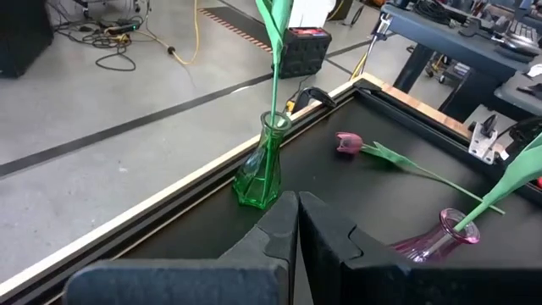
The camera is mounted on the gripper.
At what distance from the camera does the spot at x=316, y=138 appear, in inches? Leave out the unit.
20.5
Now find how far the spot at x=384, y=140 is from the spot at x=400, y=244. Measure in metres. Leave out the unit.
0.335
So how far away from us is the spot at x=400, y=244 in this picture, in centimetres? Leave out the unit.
28.3
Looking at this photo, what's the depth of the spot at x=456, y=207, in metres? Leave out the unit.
0.472
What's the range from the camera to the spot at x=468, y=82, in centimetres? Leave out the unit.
85.9
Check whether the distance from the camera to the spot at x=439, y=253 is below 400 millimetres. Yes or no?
Yes
